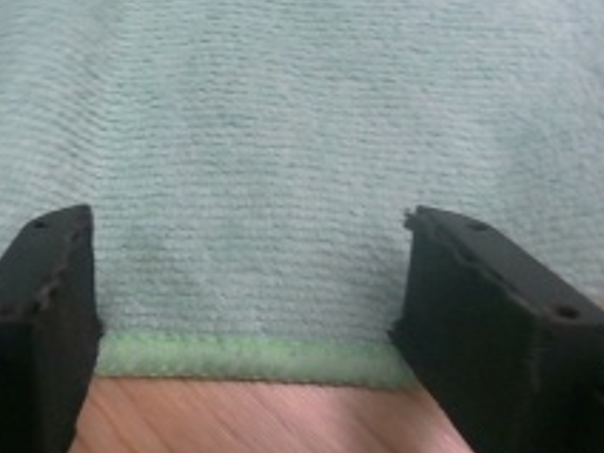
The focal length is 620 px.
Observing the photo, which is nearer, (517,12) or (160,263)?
(160,263)

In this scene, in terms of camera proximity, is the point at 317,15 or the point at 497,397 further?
the point at 317,15

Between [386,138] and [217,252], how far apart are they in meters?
0.041

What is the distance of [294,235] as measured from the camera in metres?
0.116

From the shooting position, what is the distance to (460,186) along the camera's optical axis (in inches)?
4.43

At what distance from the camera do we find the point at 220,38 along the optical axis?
132 millimetres

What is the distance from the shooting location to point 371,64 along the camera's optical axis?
0.133 meters

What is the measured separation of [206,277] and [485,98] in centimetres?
6.8

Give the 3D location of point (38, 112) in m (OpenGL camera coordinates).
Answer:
(-0.053, 0.023, -0.118)

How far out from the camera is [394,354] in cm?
11.1

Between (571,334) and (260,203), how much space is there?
62mm

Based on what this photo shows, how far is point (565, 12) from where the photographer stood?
144 mm

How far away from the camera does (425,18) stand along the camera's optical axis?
13.9cm

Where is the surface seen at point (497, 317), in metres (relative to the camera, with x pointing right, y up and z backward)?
(0.022, -0.010, -0.075)

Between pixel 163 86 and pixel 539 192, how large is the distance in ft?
0.241

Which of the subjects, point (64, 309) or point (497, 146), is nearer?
point (64, 309)

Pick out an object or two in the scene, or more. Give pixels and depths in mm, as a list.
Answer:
- hem [243, 357]: 106 mm

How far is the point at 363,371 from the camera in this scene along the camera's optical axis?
109 mm
